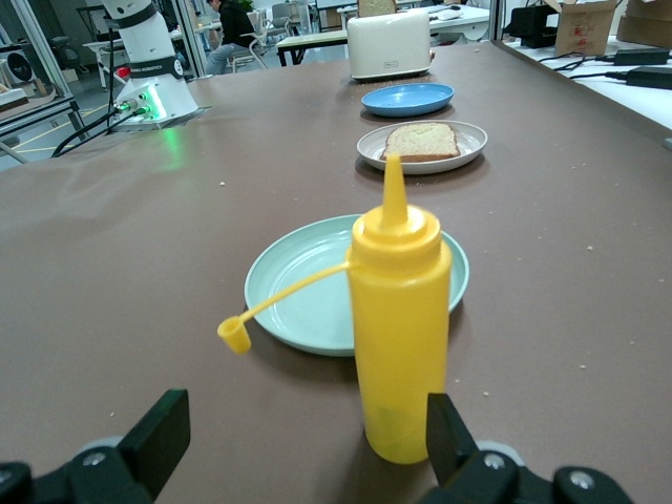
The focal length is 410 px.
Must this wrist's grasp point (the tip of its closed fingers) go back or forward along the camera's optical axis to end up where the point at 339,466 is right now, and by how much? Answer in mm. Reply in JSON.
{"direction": "forward", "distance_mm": 78}

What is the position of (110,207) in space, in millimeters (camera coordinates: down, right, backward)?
(-72, -351, -622)

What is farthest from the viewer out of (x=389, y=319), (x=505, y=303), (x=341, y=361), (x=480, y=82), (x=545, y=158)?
(x=480, y=82)

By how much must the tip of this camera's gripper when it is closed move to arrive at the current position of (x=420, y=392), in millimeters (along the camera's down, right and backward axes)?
(9, 52, -38)

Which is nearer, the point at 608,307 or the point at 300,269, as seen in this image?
the point at 608,307

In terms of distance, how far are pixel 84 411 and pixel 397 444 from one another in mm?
235

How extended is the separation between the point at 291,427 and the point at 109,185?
0.618 metres

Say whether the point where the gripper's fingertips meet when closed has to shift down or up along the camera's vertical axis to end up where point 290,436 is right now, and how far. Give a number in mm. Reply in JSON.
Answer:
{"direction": "down", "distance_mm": 58}

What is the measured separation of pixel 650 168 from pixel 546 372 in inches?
15.63

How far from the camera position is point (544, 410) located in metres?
0.255

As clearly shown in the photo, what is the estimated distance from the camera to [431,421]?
142mm

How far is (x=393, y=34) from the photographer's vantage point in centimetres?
111.3

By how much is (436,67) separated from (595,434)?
1211mm

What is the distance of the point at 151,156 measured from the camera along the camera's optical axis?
81.2 cm

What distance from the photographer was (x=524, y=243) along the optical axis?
411 mm

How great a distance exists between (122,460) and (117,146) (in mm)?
966

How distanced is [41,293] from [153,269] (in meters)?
0.122

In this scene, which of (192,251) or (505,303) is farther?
(192,251)

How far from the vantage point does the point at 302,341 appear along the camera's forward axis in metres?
0.292

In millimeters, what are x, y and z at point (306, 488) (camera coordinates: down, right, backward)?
(136, -19, -233)

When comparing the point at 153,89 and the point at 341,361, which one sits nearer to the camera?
the point at 341,361

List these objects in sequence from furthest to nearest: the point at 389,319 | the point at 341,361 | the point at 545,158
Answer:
the point at 545,158 → the point at 341,361 → the point at 389,319

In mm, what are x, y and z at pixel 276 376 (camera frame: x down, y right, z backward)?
(92, -47, -306)

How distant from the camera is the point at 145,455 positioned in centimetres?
11.6

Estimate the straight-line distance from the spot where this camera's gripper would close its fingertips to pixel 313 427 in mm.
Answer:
115

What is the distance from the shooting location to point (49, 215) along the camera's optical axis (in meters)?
0.622

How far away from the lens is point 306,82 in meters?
1.289
